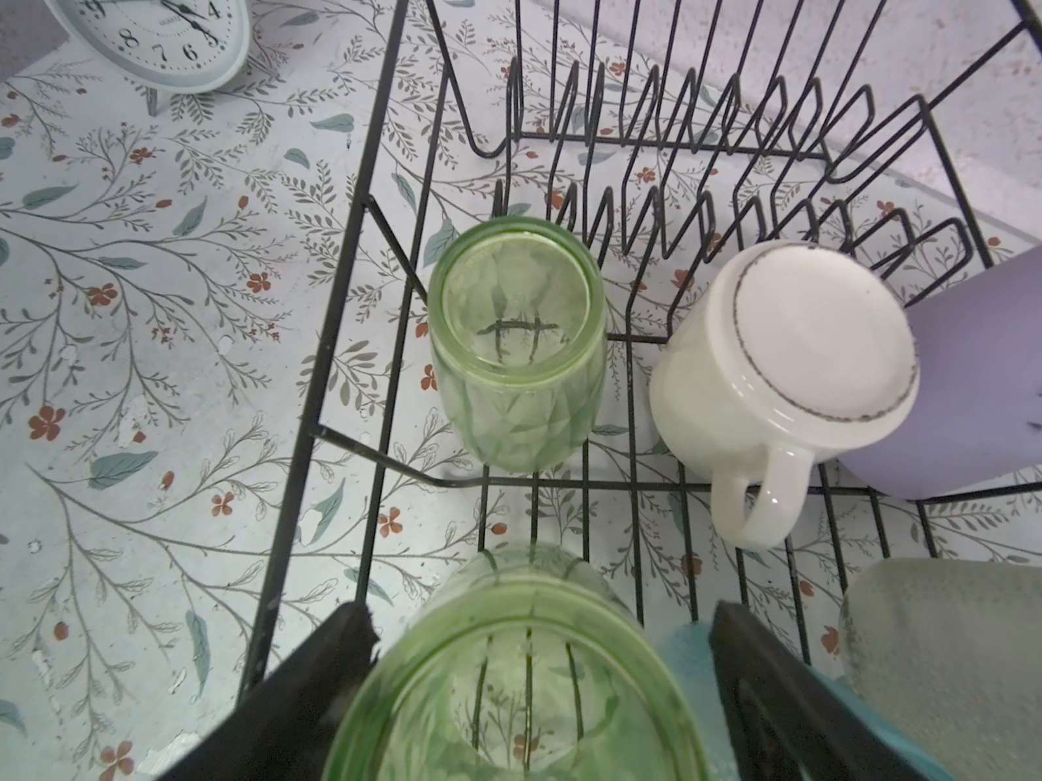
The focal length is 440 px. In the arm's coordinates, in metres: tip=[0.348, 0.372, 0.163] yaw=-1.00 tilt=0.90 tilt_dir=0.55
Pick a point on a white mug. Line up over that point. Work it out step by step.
White mug: pixel (784, 375)
Where the gripper would land: (531, 611)
Error right in the image ~ 0.088 m
Error up in the image ~ 0.072 m
Image right, in the arm's axes = (cos(yaw), sin(yaw)) = (cos(-1.00), sin(-1.00)) = (0.540, -0.841)
Image up, in the arm's axes = (-sin(yaw), cos(yaw)) = (0.841, 0.540)
Move = error right * image right + error up * image up = 0.088 * (0.540, -0.841) + 0.072 * (0.841, 0.540) = (0.108, -0.035) m
Goal = tip + move = (0.348, 0.372) + (0.108, -0.035) = (0.456, 0.337) m
Distance to move = sqrt(0.108**2 + (-0.035)**2) = 0.114 m
Already lined up (within 0.02 m)? 0.114 >= 0.02, so no
